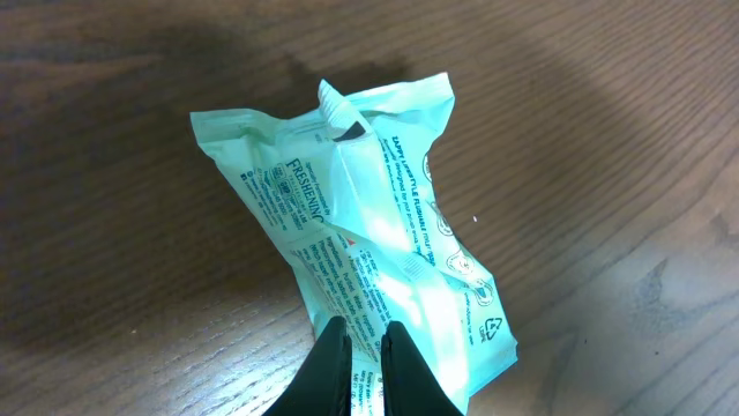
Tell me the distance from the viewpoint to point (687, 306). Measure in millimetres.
213 mm
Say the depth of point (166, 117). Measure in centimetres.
12.5 cm
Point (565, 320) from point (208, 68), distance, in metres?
0.190 m
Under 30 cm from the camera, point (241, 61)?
yes
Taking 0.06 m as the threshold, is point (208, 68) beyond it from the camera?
yes
